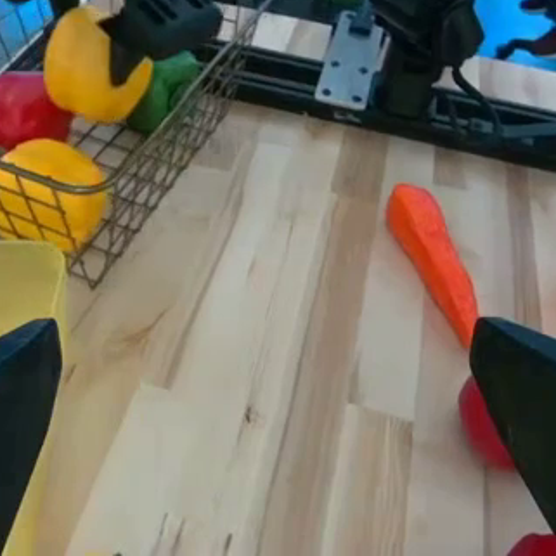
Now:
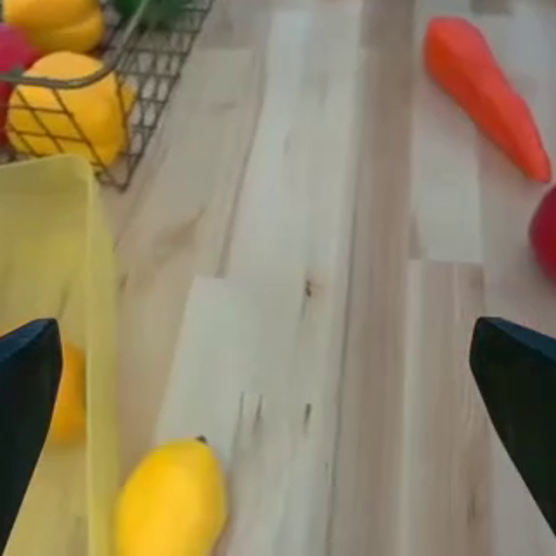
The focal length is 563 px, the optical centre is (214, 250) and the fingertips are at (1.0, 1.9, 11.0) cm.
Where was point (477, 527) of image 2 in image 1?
out of view
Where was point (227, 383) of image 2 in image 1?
[152, 500]
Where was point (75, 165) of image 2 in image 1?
[51, 255]
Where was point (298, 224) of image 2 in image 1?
[249, 348]
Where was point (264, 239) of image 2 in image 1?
[214, 357]
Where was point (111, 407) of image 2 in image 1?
[35, 504]
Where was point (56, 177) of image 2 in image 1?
[30, 262]
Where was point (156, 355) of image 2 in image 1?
[87, 459]
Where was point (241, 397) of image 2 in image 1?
[164, 517]
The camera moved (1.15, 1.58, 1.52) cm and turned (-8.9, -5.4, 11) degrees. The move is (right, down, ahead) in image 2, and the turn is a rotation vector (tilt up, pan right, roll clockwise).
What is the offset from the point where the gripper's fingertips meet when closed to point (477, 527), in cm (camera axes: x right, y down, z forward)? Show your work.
Same point in image 1: out of view, so can't triangulate
Estimated depth ≈ 26.8 cm
Right of the camera = (x - centre x) * depth / focal length = (477 - 214) * 26.8 / 563 = 12.5 cm
Down from the camera = (y - centre y) * depth / focal length = (527 - 250) * 26.8 / 563 = 13.2 cm
From the fingertips = (right, down, depth) - fingertips = (12.5, 13.2, 26.8) - (1.0, 1.9, 11.0) = (11.5, 11.3, 15.8) cm
Between the fingers? no
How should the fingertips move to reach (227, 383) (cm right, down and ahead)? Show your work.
Same point in image 1: (152, 500)
Lens distortion: small
With the camera's turn undone = (152, 500) rotated by (8.9, 5.4, -11) degrees = (245, 403)
Disparity in y = 403 - 383 = 20 px
Pixels from centre = 403 - 250 = 153 px
Depth = (focal length * move down - pixels from centre * move ahead) / disparity = (563 * 1.58 - 153 * 1.52) / 20 = (889.54 - 232.56) / 20 = 656.98 / 20 = 32.8 cm
Right of the camera = (x - centre x) * depth / focal length = (227 - 214) * 32.8 / 563 = 0.8 cm
Down from the camera = (y - centre y) * depth / focal length = (383 - 250) * 32.8 / 563 = 7.7 cm
From the fingertips = (right, down, depth) - fingertips = (0.8, 7.7, 32.8) - (1.0, 1.9, 11.0) = (-0.2, 5.8, 21.8) cm
Between the fingers? no
